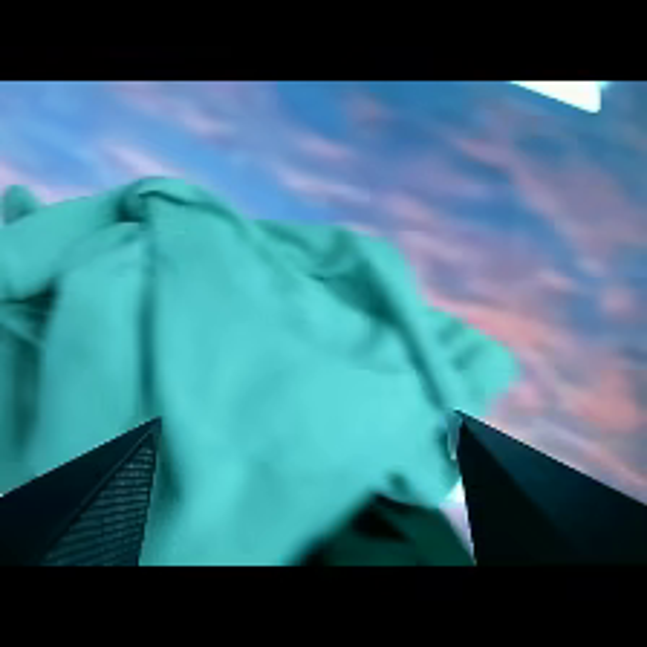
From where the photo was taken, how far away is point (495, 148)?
433 mm

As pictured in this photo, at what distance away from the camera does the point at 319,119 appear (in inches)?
15.99

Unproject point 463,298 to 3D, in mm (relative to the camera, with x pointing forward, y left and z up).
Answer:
(401, -94, 21)

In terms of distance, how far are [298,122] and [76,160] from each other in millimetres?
127

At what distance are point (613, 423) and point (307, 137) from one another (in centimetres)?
24.5

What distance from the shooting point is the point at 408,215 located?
40.6cm

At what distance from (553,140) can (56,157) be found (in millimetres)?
303

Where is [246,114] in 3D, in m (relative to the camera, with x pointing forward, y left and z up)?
(0.395, 0.031, 0.126)

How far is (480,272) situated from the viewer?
40.8cm

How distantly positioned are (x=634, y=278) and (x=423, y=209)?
14.5cm

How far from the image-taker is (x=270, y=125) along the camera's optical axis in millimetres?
397

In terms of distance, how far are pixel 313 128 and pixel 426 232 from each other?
0.293 ft

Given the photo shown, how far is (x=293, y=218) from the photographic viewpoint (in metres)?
0.386

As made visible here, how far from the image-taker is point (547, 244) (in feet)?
1.396

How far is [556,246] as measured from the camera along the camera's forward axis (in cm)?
42.7

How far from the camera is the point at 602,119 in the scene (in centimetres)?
46.1

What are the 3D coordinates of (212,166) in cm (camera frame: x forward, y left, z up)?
(38.2, 4.9, 9.3)

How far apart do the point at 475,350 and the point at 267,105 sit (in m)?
0.184
